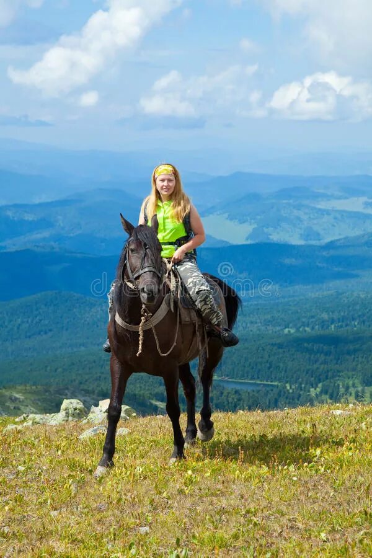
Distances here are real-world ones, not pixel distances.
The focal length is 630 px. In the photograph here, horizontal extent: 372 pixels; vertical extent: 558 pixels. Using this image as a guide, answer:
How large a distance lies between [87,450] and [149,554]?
5.64m

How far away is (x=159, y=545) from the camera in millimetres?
7574

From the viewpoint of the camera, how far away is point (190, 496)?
920 cm

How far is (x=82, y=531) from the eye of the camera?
8.02m

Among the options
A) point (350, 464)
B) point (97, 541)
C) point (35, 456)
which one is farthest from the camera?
point (35, 456)

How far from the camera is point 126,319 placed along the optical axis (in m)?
10.6

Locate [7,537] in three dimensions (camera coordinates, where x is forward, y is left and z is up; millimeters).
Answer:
(7922, 2251, -3269)

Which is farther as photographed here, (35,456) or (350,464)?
(35,456)

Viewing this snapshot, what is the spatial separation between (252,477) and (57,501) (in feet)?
9.94

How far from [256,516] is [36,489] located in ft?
12.1

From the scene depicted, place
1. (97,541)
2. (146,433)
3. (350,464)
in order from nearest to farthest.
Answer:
(97,541) < (350,464) < (146,433)

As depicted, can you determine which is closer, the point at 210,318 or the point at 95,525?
the point at 95,525

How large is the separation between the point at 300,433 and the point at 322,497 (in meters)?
4.70

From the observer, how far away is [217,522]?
8133 millimetres

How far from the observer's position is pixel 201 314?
12.1 meters

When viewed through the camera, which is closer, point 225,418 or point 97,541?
point 97,541

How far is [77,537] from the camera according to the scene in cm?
784

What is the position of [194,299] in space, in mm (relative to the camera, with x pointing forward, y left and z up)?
(11781, -169, -378)

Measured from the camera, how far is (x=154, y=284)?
377 inches

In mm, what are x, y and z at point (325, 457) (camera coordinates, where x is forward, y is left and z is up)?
(10680, -2370, -3046)

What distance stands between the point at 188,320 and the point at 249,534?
187 inches

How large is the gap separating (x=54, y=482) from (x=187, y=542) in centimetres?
331

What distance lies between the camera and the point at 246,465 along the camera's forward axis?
10688 millimetres
